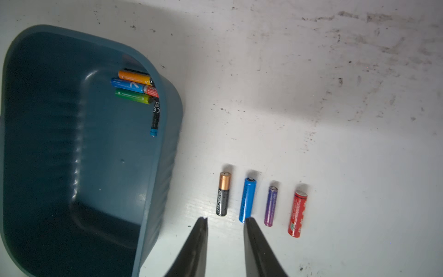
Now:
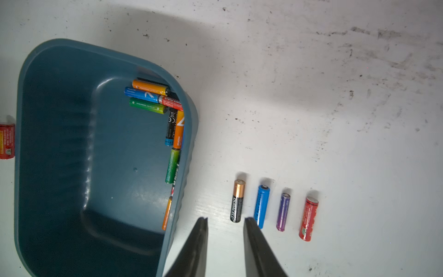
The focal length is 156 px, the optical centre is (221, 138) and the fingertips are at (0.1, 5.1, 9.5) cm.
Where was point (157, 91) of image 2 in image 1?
[142, 81]
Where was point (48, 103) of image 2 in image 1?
[33, 91]
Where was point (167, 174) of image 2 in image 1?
[152, 165]
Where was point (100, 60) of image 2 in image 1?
[85, 48]
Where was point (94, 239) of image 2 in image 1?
[82, 231]
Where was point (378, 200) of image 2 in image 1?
[371, 195]
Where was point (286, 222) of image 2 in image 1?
[274, 217]
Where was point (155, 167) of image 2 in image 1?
[141, 159]
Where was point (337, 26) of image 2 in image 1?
[324, 11]
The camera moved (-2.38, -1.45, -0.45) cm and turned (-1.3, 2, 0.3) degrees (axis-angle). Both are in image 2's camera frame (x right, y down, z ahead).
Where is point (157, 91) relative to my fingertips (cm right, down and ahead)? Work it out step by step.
In image 1: (142, 81)
Lens distortion: small
Without the rotation = (142, 81) rotated by (1.3, -2, -0.3) degrees = (134, 76)
Shift in x = 134 - 157 = -23 px
Pixels from centre = 134 - 221 = -87 px
Depth = (focal length · move right - pixels from centre · move ahead) / shift = (156 · (-2.38) - (-87) · (-0.45)) / (-23) = (-371.28 - 39.15) / (-23) = -410.43 / (-23) = 17.8 cm
Right of the camera ≈ -7.3 cm
Down from the camera ≈ -5.0 cm
Offset = (right, down, depth) - fingertips = (-7.3, -5.0, 17.8) - (0.1, 5.1, 9.5) = (-7.4, -10.1, 8.3) cm
Between the fingers? no
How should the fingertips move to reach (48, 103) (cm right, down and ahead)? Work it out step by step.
In image 1: (33, 91)
Lens distortion: small
Without the rotation = (33, 91) rotated by (1.3, -2, -0.3) degrees = (17, 86)
Shift in x = 17 - 48 = -31 px
Pixels from centre = 17 - 221 = -204 px
Depth = (focal length · move right - pixels from centre · move ahead) / shift = (156 · (-2.38) - (-204) · (-0.45)) / (-31) = (-371.28 - 91.8) / (-31) = -463.08 / (-31) = 14.9 cm
Right of the camera ≈ -16.6 cm
Down from the camera ≈ -3.1 cm
Offset = (right, down, depth) - fingertips = (-16.6, -3.1, 14.9) - (0.1, 5.1, 9.5) = (-16.7, -8.2, 5.4) cm
Between the fingers? no
